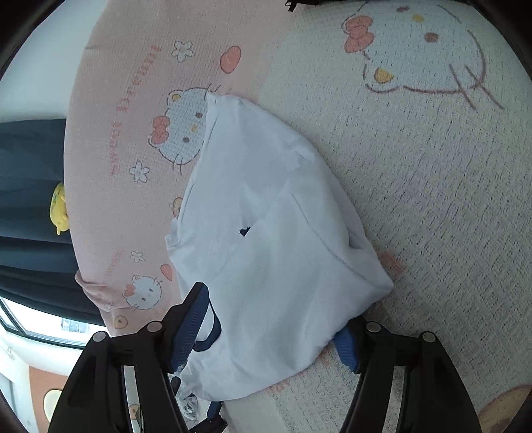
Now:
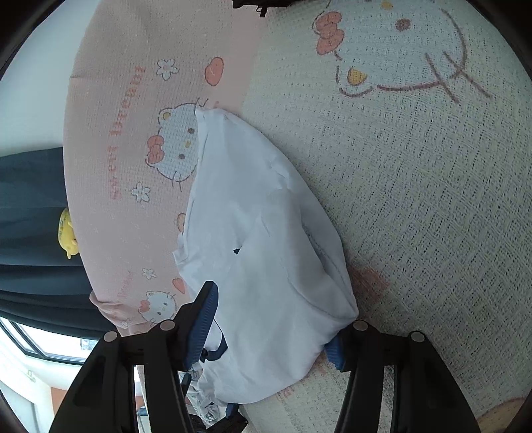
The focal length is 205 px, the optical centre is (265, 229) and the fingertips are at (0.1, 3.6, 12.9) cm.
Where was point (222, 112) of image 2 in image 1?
[236, 98]
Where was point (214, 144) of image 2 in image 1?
[224, 127]
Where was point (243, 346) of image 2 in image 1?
[241, 330]
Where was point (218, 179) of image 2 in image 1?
[225, 162]
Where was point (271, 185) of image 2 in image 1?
[288, 166]
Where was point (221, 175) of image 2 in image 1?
[229, 158]
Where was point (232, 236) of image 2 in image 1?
[237, 218]
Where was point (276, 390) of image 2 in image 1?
[269, 383]
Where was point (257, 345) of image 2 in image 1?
[259, 329]
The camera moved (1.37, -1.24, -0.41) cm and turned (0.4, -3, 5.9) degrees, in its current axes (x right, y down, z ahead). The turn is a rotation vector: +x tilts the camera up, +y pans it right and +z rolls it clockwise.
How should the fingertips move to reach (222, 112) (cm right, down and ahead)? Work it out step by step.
In image 1: (236, 98)
Lens distortion: too large to triangulate
Depth ≈ 23.4 cm
Right of the camera ≈ -5.7 cm
Down from the camera ≈ -15.4 cm
Offset = (right, down, depth) - fingertips = (-5.7, -15.4, 23.4) - (0.1, 3.6, 12.9) = (-5.8, -19.0, 10.5) cm
Is that point where the fingertips would close? no
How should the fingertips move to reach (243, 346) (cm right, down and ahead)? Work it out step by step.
In image 1: (241, 330)
Lens distortion: too large to triangulate
Depth ≈ 12.3 cm
Right of the camera ≈ -1.5 cm
Down from the camera ≈ 8.0 cm
Offset = (right, down, depth) - fingertips = (-1.5, 8.0, 12.3) - (0.1, 3.6, 12.9) = (-1.6, 4.4, -0.6) cm
Is that point where the fingertips would close? no
